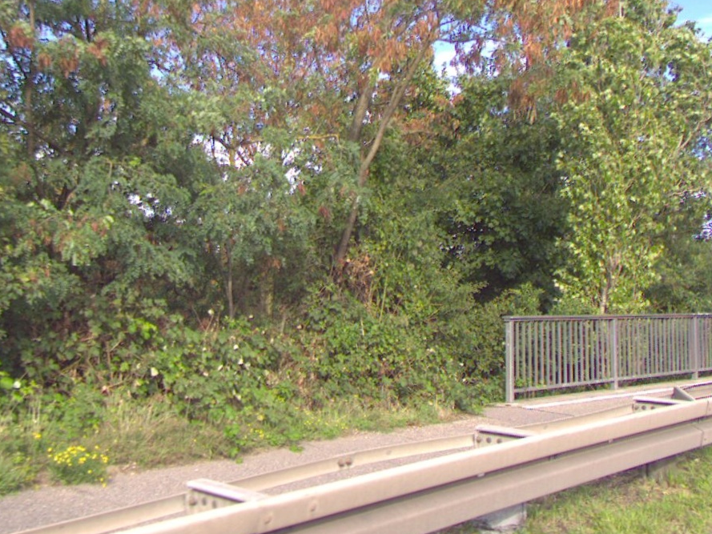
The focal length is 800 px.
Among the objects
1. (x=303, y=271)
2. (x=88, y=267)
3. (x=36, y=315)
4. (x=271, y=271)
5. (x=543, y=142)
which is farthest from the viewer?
(x=543, y=142)

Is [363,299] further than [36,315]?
Yes

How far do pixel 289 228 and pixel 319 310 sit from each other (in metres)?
1.43

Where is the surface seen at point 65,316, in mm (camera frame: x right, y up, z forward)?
(-3019, -498, 7927)

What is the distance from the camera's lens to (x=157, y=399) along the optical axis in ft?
22.9

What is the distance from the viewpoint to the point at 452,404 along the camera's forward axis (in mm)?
9413

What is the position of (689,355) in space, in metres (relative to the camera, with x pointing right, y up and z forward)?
(5.00, -1.33, 13.31)

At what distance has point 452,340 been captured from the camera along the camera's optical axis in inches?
447

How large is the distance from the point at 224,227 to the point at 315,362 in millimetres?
1813

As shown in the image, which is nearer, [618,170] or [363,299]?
[363,299]

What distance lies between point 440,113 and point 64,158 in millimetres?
10918

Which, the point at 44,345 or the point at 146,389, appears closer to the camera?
the point at 44,345

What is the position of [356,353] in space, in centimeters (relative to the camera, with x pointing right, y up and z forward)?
(-1, -101, 974)

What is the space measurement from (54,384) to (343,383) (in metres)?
3.65

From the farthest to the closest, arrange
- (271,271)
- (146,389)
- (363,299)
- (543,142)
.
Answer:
1. (543,142)
2. (363,299)
3. (271,271)
4. (146,389)

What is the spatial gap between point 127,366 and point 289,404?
1.70 m

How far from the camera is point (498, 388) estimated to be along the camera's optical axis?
32.8 feet

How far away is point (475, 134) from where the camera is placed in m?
17.7

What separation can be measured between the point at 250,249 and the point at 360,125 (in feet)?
11.7

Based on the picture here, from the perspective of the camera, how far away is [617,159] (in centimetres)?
1254

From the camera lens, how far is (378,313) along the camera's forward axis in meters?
10.7

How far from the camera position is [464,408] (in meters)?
9.79

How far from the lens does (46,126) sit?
8.88m
